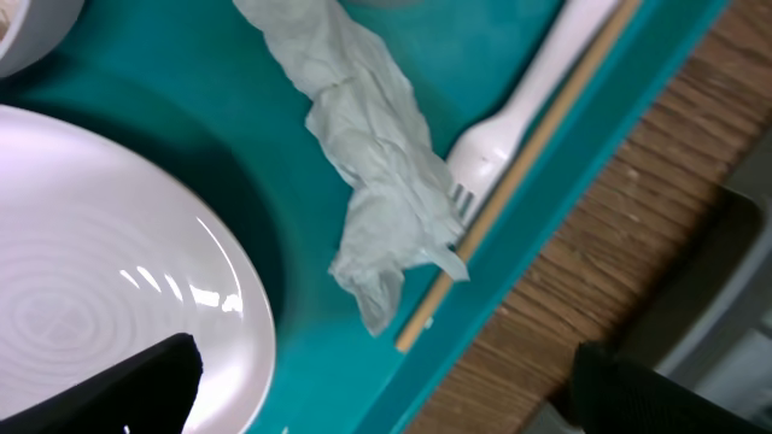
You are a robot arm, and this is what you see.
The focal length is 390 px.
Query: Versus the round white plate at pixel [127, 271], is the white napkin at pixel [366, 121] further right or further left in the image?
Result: right
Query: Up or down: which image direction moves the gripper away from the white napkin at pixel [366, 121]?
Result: down
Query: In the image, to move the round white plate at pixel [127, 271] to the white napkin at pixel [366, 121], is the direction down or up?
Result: up
